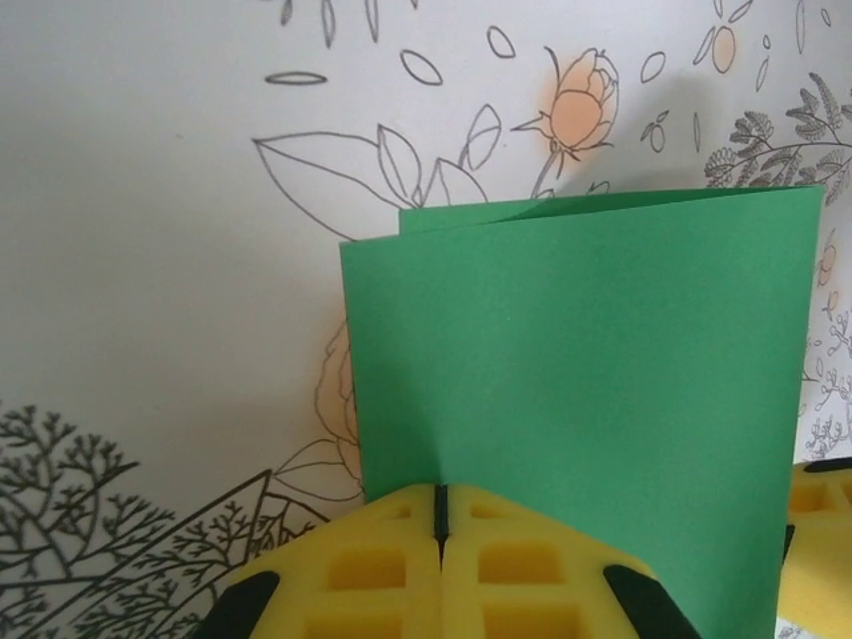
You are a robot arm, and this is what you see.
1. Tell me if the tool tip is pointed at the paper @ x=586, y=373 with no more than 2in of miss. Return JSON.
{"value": true}
